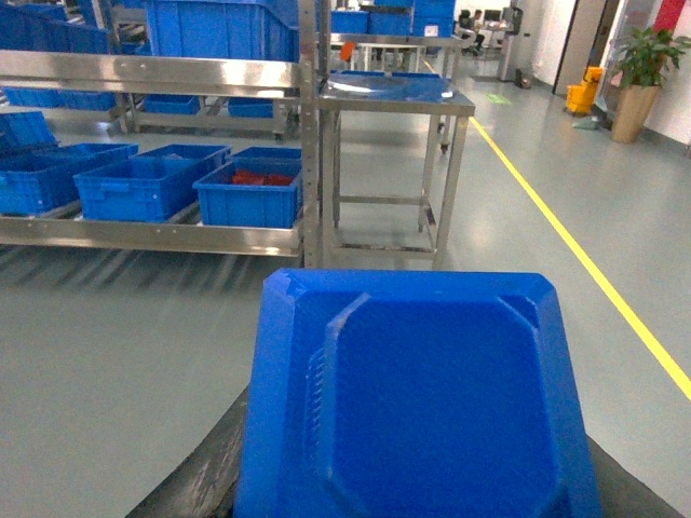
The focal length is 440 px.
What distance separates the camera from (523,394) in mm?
63

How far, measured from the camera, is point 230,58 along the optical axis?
1286 millimetres

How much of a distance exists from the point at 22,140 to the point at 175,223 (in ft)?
3.943

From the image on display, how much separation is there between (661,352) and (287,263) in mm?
1575

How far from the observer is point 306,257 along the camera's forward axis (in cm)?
178.2

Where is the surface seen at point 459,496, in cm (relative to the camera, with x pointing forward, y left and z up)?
(6.3, -1.5, -3.3)

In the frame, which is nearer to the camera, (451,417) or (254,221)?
(451,417)

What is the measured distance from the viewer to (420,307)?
64 mm

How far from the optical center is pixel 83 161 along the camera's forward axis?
180.5cm

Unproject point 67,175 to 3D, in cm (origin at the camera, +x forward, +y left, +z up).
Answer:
(171.8, 114.0, 37.7)

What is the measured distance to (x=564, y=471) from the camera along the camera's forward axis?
0.061 meters

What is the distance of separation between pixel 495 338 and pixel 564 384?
12 mm

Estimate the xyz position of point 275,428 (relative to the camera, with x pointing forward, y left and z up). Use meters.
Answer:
(0.063, 0.012, -0.023)

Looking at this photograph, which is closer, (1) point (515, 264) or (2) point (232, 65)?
(2) point (232, 65)

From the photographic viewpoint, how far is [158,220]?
1625 millimetres

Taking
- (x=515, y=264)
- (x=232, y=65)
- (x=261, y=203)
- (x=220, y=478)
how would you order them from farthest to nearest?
1. (x=515, y=264)
2. (x=261, y=203)
3. (x=232, y=65)
4. (x=220, y=478)

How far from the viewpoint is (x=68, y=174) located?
1722 millimetres

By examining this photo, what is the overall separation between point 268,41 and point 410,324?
4.846ft

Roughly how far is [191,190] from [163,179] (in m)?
0.240

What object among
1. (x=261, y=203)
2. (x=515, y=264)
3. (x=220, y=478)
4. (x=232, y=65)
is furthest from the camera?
(x=515, y=264)

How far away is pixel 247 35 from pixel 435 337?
1.415 m

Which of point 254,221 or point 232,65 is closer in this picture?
point 232,65

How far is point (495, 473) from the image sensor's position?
6.2 centimetres
